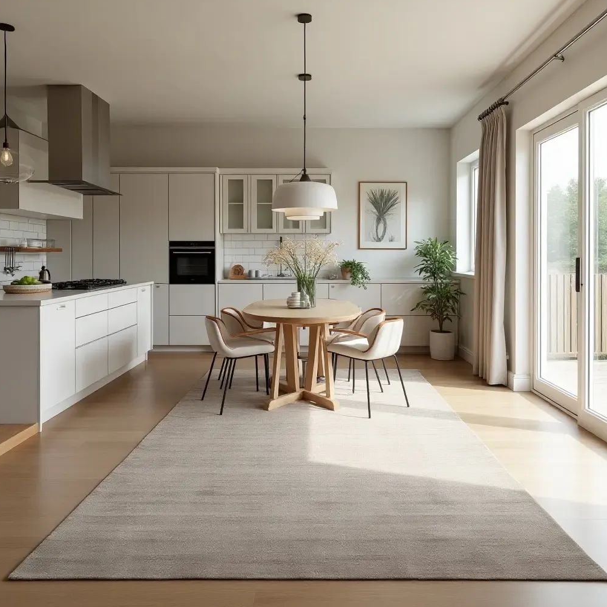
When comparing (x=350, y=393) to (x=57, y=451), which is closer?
(x=57, y=451)

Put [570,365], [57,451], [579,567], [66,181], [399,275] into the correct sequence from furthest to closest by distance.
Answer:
[399,275] → [66,181] → [570,365] → [57,451] → [579,567]

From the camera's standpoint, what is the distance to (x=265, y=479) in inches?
118

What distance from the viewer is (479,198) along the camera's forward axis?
18.5 ft

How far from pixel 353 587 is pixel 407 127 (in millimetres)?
6352

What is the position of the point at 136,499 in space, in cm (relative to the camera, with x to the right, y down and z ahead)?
(-78, 92, 272)

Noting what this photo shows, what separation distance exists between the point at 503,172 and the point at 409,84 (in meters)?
1.23

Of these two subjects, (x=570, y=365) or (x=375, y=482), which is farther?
(x=570, y=365)

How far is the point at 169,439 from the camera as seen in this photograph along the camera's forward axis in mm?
3670

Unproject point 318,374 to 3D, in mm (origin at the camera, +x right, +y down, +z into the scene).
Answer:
(136, 666, 5459)

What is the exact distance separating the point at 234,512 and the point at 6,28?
3645 mm

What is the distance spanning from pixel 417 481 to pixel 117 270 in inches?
200

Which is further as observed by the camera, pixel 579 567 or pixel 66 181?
pixel 66 181

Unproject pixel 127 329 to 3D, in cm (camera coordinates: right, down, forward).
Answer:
(-173, 26, 573)

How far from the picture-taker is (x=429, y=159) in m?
7.43

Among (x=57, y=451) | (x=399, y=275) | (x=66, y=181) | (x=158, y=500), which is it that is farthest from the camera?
(x=399, y=275)

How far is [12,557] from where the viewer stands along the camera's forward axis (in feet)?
7.25

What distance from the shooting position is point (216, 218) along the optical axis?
6.97 meters

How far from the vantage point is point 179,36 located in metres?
4.23

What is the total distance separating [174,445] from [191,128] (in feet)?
16.2

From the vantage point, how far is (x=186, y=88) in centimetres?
559

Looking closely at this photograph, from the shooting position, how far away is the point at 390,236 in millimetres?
7456

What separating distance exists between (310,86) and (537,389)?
344cm
